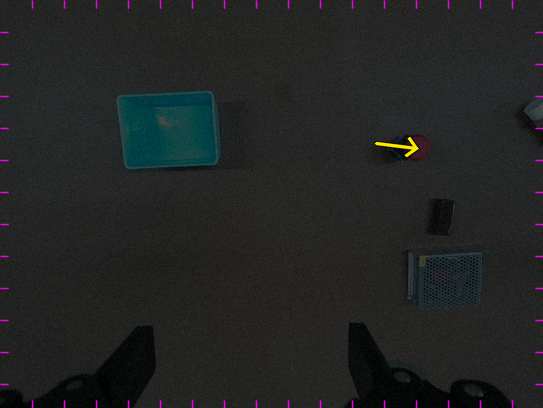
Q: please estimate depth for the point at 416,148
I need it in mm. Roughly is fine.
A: 484 mm
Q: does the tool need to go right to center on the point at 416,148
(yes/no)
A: yes
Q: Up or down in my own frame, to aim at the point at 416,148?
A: up
